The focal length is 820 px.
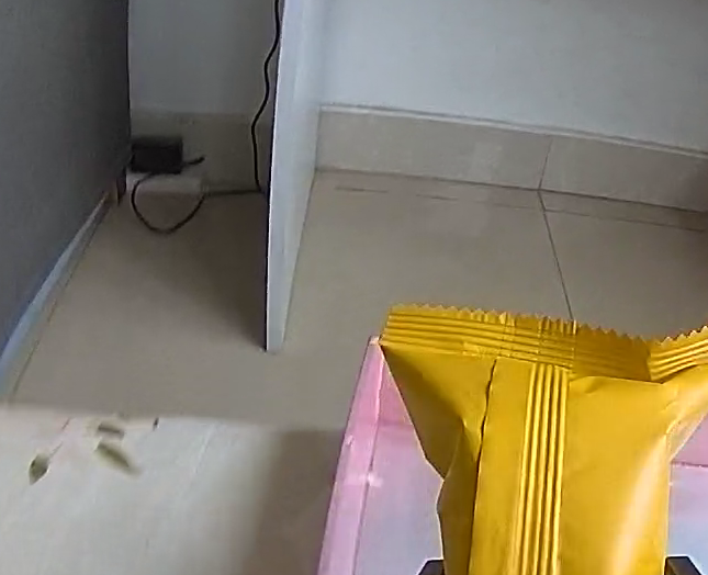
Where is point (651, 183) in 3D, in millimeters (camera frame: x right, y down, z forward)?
(428, -159, 1138)

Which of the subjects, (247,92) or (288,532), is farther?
(247,92)

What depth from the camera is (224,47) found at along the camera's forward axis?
3.349 feet

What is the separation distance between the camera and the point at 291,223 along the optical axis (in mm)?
868

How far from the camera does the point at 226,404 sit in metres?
0.764

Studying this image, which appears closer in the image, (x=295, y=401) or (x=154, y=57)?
(x=295, y=401)

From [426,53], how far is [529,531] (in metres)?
1.010

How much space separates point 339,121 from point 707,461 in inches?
35.24

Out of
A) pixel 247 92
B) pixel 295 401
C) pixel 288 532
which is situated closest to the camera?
pixel 288 532

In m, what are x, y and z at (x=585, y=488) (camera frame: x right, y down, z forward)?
(0.037, 0.032, 0.125)

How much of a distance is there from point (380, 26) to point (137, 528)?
893 mm

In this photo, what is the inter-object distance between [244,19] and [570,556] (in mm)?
976

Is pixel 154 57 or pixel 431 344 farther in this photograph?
pixel 154 57

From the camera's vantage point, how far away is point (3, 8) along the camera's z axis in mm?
611

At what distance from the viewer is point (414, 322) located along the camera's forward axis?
5.90 inches

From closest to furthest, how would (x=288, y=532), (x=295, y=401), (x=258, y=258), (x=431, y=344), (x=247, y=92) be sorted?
(x=431, y=344), (x=288, y=532), (x=295, y=401), (x=258, y=258), (x=247, y=92)

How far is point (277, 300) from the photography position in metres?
0.825

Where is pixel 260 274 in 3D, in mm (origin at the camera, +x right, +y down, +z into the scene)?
(-107, -16, 933)

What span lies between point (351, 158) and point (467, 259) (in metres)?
0.255

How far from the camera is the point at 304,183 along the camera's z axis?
94.4cm

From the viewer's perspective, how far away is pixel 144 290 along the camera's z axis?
0.895 metres

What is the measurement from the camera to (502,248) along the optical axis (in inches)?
40.57

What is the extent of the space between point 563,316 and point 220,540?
2.374ft
